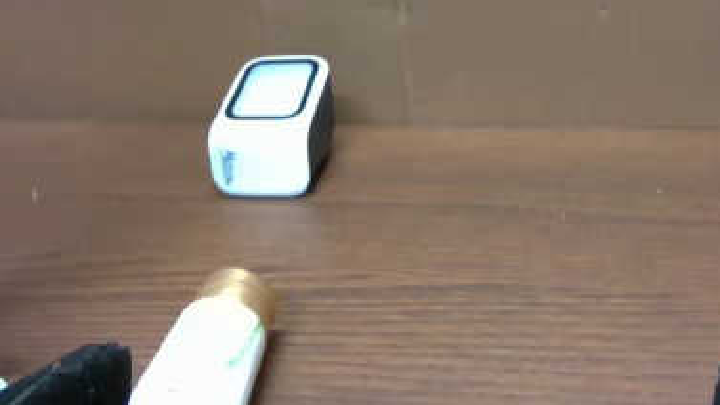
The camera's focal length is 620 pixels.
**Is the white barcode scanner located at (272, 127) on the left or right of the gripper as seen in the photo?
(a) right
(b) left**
(b)

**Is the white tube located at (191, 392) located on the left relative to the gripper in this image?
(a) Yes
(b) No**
(a)

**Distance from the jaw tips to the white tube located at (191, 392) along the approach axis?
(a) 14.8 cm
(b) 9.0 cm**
(a)

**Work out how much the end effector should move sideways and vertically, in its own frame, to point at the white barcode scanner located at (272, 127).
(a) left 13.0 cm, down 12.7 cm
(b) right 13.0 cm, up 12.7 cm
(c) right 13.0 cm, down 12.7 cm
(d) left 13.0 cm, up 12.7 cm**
(a)

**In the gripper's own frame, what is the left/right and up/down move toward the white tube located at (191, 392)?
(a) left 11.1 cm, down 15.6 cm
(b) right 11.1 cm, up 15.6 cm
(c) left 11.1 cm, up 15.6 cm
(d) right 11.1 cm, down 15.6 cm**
(a)

